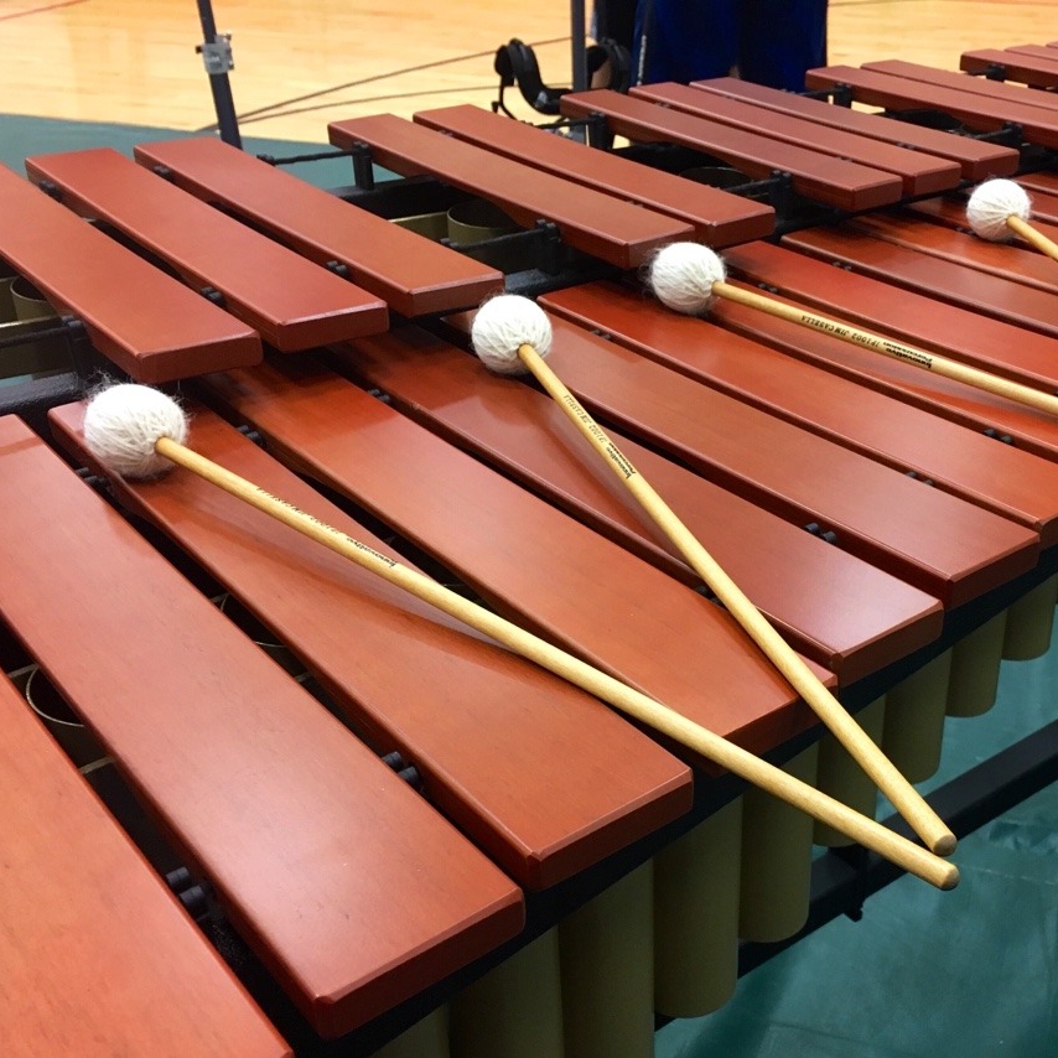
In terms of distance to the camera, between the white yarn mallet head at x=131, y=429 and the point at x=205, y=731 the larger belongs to the white yarn mallet head at x=131, y=429.
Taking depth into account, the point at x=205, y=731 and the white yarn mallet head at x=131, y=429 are 17.6 cm apart.
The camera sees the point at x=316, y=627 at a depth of 71.4 cm.
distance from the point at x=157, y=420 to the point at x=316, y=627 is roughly 14.1 cm
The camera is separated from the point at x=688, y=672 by 70.9 cm.
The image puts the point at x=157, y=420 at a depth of 78.7 cm.
